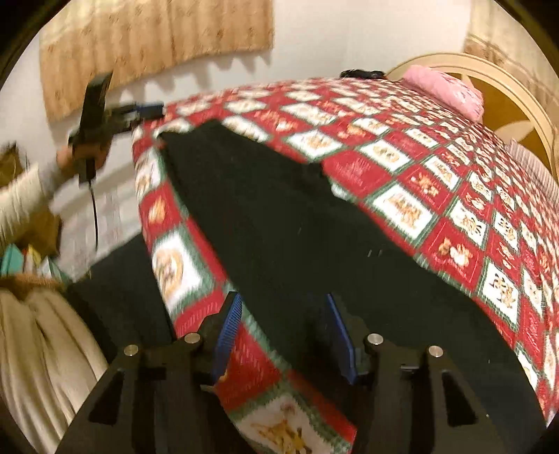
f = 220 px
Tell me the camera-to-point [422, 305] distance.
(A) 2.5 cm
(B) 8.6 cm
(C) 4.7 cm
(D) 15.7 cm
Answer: (D)
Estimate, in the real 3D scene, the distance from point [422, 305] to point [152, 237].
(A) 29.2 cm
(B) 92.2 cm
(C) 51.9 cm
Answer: (A)
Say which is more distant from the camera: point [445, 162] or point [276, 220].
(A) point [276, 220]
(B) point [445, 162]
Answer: (B)
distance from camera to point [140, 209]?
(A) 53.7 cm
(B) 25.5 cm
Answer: (B)
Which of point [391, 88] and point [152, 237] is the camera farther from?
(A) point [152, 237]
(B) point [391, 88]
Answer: (B)
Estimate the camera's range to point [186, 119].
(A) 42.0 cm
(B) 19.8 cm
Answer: (A)
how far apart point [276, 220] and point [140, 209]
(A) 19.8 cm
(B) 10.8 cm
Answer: (A)
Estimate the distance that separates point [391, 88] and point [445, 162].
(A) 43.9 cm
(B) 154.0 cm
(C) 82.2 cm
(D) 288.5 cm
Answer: (C)
